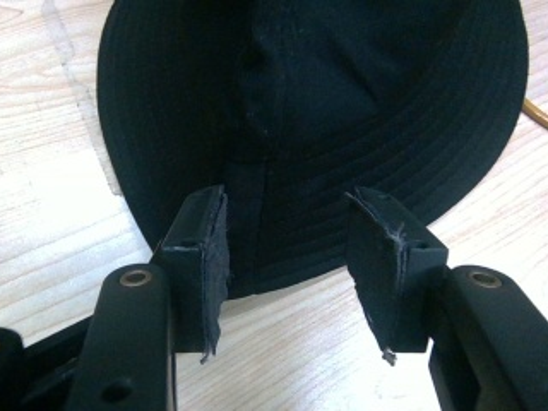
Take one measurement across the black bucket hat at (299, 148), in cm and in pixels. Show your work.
Real span ≈ 21.3 cm
Opposite edges: (108, 148), (502, 148)
Apparent span = 502 - 108 = 394 px
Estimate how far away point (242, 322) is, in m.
0.17
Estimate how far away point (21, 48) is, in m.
0.22
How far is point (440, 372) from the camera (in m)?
0.07
